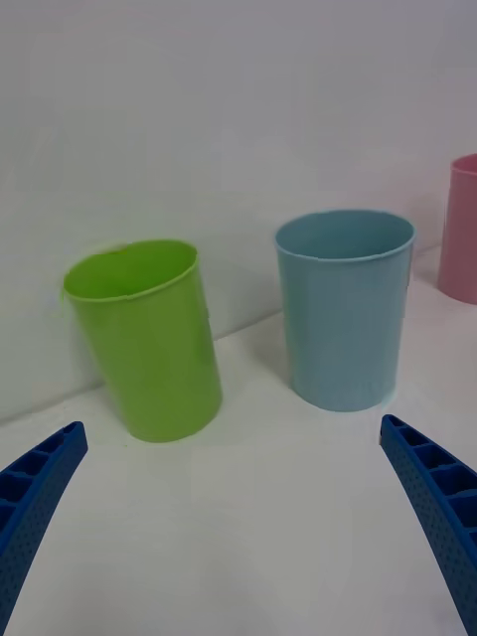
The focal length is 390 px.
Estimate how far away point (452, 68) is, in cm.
67.1
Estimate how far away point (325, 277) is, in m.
0.42
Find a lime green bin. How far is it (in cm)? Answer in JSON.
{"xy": [149, 343], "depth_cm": 43.8}
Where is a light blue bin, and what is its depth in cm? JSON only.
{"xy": [343, 314], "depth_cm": 43.7}
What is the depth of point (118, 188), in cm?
52.9
